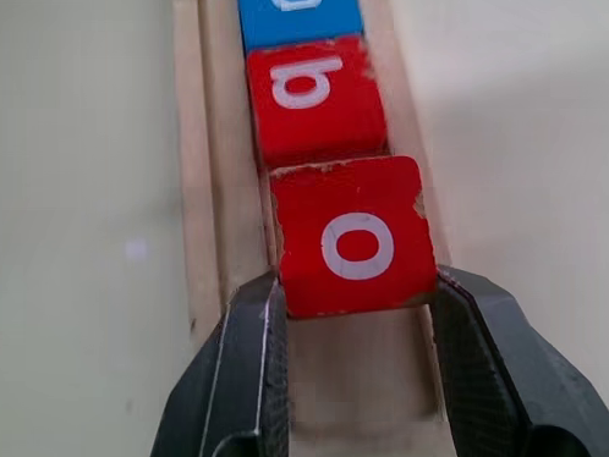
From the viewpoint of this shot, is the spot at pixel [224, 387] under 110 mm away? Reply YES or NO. YES
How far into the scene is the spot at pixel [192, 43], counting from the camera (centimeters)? around 13.4 cm
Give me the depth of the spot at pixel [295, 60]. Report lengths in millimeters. around 123 mm
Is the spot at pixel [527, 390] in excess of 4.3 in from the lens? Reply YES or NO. NO
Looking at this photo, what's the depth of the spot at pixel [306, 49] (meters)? around 0.124 m
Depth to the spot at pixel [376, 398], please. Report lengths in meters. around 0.100 m
